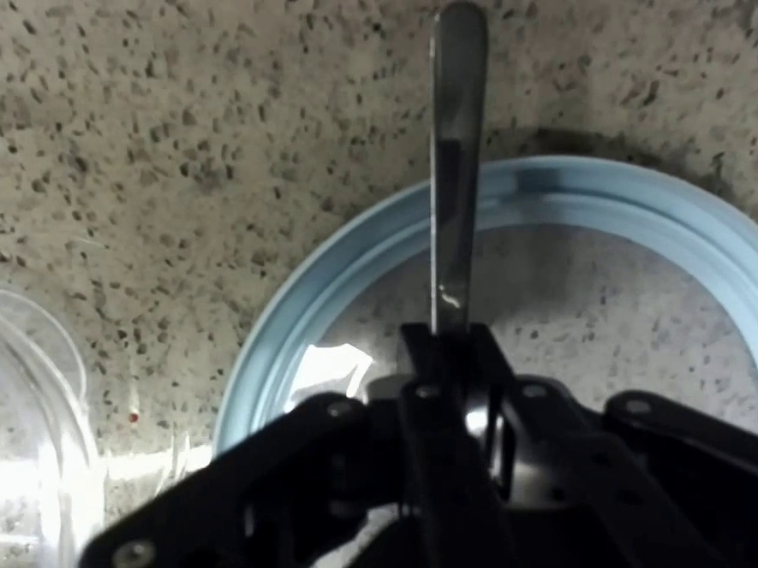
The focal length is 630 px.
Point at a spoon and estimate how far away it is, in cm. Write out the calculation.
Location: (458, 155)
Endpoints: (432, 166), (478, 166)
Apparent size = 478 - 432 = 46 px
Real size ≈ 1.1 cm
Distance = focal length * real size / apparent size = 630 * 1.1 / 46 = 15.1 cm
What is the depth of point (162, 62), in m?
0.17
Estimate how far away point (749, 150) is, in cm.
18.0
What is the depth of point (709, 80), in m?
0.17
